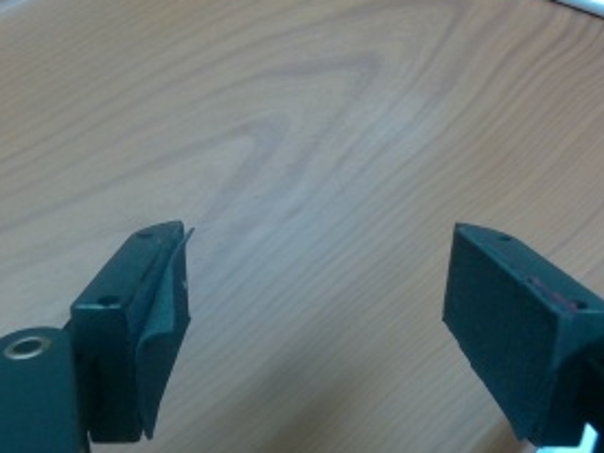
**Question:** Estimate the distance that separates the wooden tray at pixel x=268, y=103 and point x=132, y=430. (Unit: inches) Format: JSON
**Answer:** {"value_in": 5.4}

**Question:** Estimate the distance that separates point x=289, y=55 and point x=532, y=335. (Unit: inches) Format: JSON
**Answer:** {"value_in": 6.0}

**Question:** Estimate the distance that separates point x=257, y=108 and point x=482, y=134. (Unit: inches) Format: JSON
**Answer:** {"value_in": 3.3}

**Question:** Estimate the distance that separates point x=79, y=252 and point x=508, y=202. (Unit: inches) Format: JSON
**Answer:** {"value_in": 5.7}

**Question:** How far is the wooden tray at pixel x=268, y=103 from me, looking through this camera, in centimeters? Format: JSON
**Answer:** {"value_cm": 18.2}

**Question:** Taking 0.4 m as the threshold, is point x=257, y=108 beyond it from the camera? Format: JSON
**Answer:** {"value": false}

